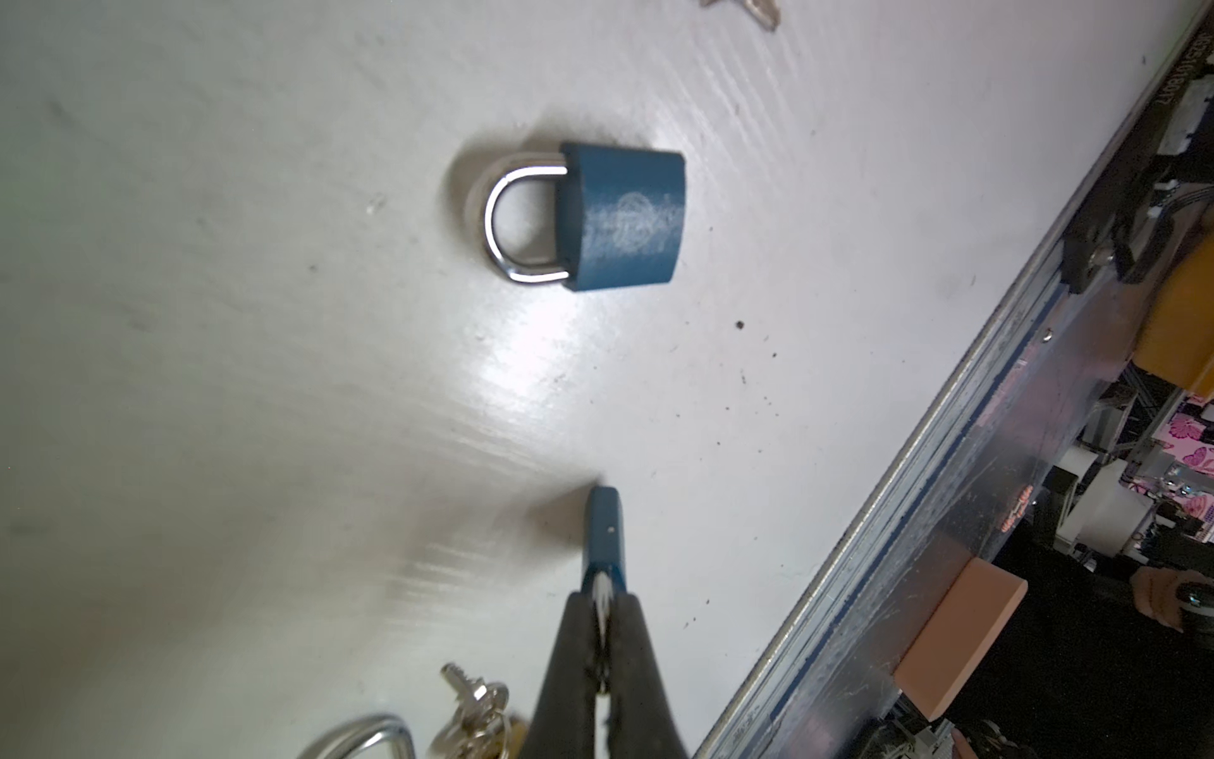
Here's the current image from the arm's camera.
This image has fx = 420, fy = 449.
What is the maximum extent of the blue padlock, in cm?
Answer:
3.9 cm.
what is distance of the blue padlock to the camera
Give it in cm.
Answer:
7.8 cm.
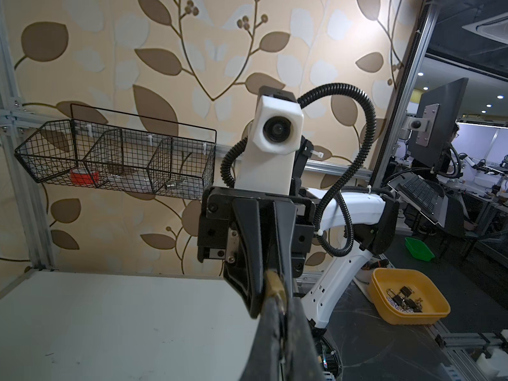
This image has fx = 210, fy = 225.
what is distance of the yellow bin to the camera
Give it in cm.
Answer:
78.8 cm.
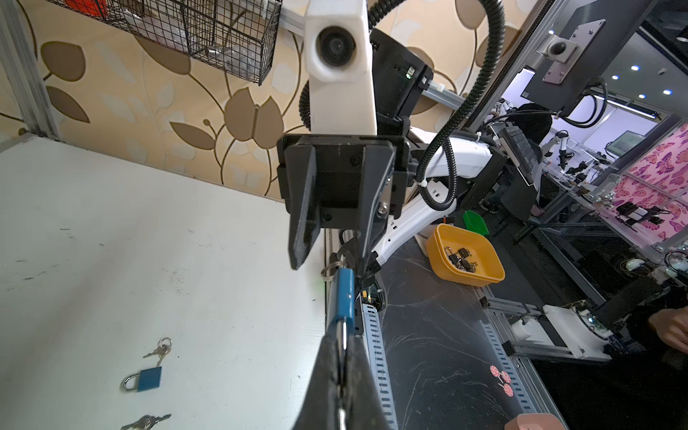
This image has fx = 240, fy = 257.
what is distance of the yellow bin to the camera
Give it in cm.
Answer:
81.1 cm.
